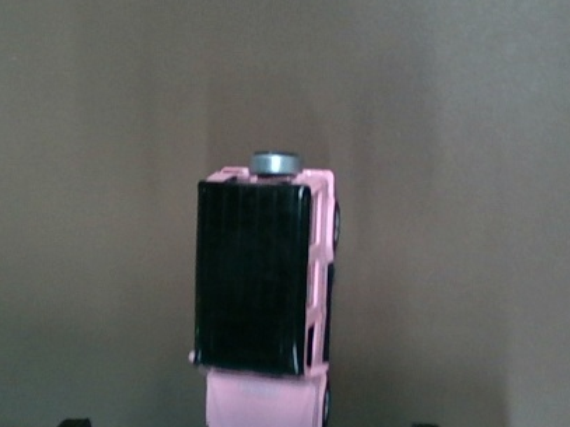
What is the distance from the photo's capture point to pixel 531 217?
0.18 m

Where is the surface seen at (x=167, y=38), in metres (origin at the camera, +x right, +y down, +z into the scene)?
(-0.044, -0.065, 0.204)

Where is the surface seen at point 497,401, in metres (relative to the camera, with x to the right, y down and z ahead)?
(0.075, 0.066, 0.187)

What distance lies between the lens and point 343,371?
19.6 centimetres

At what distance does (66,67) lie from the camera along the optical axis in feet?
0.70

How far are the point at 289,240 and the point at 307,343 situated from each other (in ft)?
0.10

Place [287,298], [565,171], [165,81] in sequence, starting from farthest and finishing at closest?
[165,81], [565,171], [287,298]

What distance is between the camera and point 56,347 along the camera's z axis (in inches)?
8.59

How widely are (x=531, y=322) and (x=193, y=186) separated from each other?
5.11 inches

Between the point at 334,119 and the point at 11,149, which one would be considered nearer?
the point at 334,119

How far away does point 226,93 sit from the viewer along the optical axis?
201 mm

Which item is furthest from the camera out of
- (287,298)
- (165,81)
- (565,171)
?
(165,81)

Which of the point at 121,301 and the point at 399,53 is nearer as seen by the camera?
the point at 399,53

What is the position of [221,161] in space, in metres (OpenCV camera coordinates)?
(-0.023, -0.019, 0.202)

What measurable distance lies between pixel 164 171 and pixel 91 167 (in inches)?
1.19

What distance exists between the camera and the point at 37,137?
0.709 feet

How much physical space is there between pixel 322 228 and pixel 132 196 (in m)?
0.08

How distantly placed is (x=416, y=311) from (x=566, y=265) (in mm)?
53

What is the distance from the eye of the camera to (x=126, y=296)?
211mm

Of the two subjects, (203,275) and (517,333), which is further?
(517,333)

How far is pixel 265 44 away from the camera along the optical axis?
7.77 inches

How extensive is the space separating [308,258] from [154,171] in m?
0.08

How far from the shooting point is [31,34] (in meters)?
0.21
